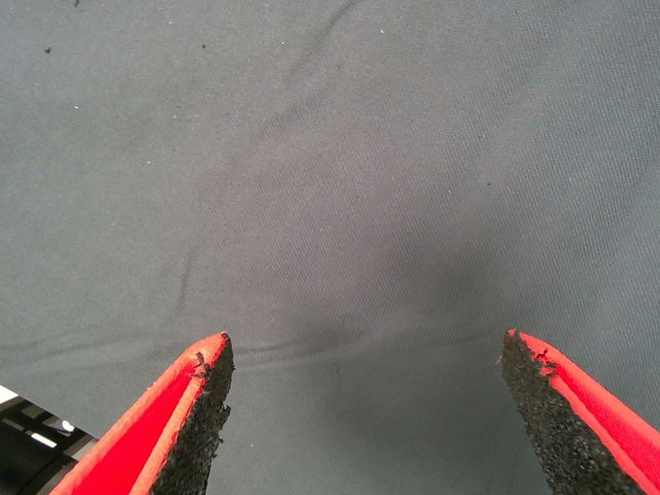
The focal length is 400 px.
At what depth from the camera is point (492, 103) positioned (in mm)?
145

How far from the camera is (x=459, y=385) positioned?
16.7 cm

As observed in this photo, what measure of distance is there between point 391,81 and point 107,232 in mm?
131

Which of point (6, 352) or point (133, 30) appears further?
point (6, 352)

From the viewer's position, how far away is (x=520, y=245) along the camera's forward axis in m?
0.15

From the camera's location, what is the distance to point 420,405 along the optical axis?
6.72 inches

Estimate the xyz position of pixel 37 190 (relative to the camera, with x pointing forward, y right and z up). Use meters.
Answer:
(0.166, -0.125, 0.027)

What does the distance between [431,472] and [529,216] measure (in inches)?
4.71

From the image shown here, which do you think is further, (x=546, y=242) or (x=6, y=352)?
(x=6, y=352)

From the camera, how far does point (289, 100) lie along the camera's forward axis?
0.15 m

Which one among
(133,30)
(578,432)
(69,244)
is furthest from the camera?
(69,244)

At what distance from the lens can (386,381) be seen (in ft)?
0.56

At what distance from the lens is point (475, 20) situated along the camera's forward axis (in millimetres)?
140

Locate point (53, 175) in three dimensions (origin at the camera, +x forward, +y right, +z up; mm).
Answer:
(164, -117, 33)

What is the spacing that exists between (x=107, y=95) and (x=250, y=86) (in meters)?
0.06

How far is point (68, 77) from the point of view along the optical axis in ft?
0.51

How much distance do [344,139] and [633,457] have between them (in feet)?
0.41

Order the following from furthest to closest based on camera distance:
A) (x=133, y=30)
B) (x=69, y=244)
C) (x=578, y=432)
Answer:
(x=69, y=244)
(x=133, y=30)
(x=578, y=432)

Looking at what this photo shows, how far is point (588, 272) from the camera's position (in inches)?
6.05

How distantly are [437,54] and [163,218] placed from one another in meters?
0.12

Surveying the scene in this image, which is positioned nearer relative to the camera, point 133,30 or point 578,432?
point 578,432

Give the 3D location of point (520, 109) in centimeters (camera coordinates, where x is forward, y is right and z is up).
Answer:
(14.5, 6.9, 5.3)

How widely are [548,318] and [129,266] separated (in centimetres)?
17.5
